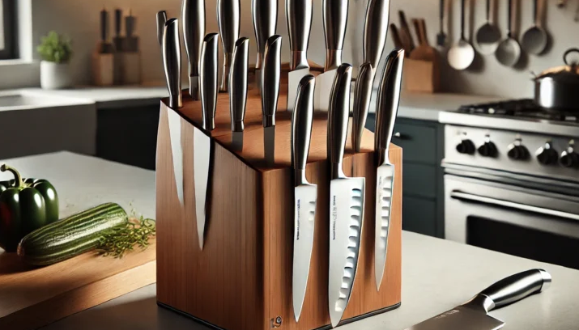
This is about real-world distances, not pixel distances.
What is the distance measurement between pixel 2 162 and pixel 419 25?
233 cm

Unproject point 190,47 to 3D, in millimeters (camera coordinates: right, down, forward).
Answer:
(-121, -144, 994)

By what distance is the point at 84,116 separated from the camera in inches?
137

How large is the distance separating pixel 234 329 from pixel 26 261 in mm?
357

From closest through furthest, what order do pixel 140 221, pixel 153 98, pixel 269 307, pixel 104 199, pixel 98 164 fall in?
1. pixel 269 307
2. pixel 140 221
3. pixel 104 199
4. pixel 98 164
5. pixel 153 98

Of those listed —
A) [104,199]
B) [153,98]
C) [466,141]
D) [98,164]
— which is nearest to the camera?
[104,199]

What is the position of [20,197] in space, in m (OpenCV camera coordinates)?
(-0.41, 0.05, 1.24)

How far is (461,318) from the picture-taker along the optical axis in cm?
102

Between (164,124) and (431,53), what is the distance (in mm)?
3052

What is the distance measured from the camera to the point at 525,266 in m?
1.27

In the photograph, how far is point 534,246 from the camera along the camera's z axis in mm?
2924

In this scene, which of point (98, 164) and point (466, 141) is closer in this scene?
point (98, 164)

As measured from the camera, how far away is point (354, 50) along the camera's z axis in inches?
41.8

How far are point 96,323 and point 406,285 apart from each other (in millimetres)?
436

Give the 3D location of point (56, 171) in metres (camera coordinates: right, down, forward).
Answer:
(-0.58, 0.02, 2.03)

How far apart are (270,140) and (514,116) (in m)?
2.19

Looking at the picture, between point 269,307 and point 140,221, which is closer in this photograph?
point 269,307

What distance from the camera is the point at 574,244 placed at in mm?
2828

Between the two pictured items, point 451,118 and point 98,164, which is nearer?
point 98,164

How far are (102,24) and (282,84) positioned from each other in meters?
3.35

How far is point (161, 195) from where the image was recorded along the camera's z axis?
1047 mm

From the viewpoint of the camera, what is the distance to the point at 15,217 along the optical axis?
1225mm

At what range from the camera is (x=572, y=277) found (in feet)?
3.98
